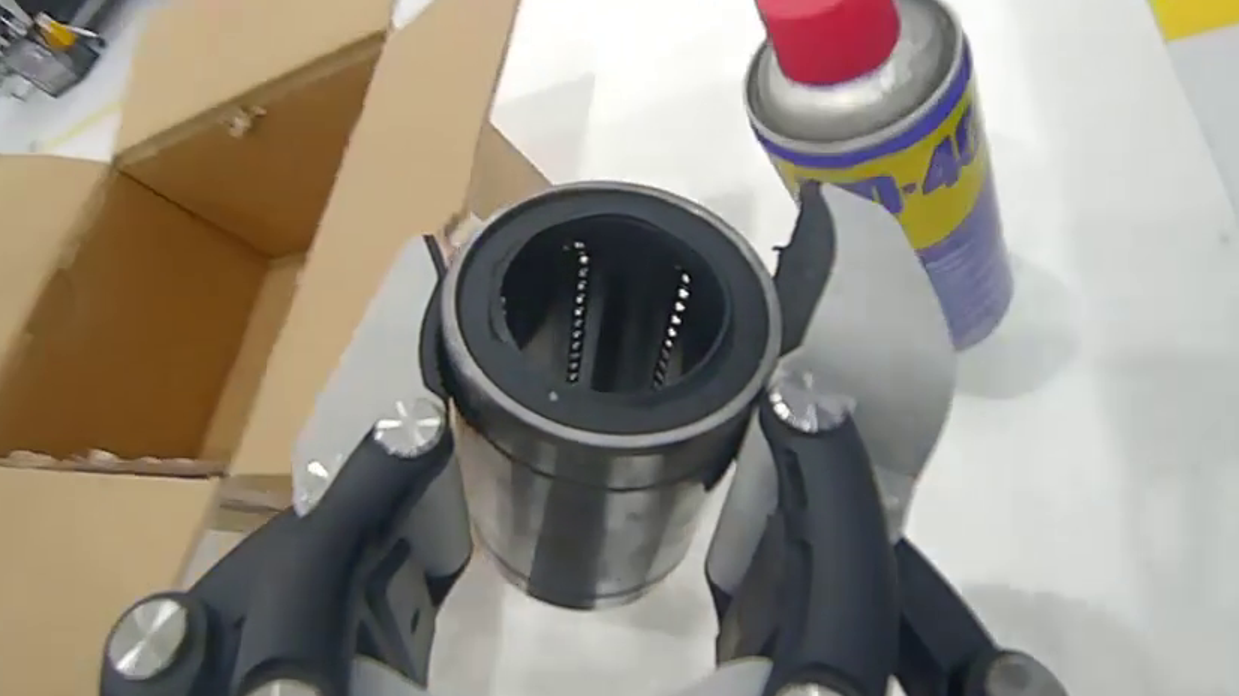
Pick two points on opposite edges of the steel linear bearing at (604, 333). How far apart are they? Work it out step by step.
Physical size ≈ 7.0 cm
Endpoints: (491, 556), (674, 197)
Apparent size = √((674 − 491)² + (556 − 197)²) = 403 px
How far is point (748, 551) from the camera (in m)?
0.091
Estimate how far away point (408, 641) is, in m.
0.085
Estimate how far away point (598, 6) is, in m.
0.572
